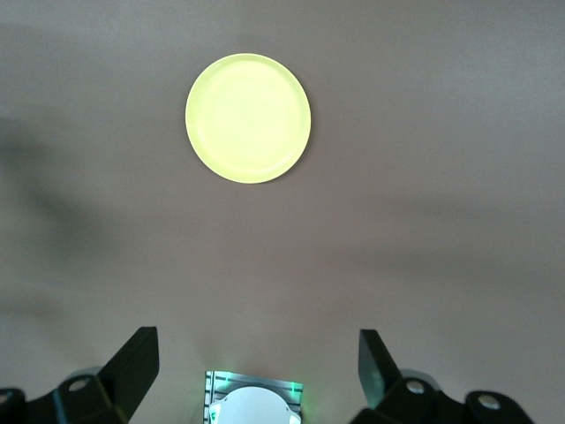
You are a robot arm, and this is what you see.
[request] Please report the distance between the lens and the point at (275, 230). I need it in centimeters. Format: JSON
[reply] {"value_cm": 56.9}
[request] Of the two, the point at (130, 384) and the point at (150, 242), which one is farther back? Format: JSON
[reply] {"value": "point at (150, 242)"}
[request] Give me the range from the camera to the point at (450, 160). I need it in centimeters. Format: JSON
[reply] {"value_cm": 51.5}
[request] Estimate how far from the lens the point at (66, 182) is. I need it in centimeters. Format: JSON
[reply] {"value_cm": 56.6}
